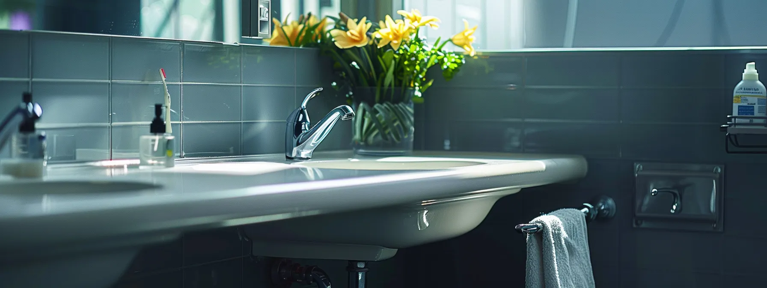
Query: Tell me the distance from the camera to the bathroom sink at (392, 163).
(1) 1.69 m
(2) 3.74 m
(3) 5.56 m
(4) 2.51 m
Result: 4
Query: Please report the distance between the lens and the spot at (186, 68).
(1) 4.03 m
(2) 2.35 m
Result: 2
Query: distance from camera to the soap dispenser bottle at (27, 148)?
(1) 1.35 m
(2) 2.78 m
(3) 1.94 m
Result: 3
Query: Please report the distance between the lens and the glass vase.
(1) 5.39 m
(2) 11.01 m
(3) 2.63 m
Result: 3
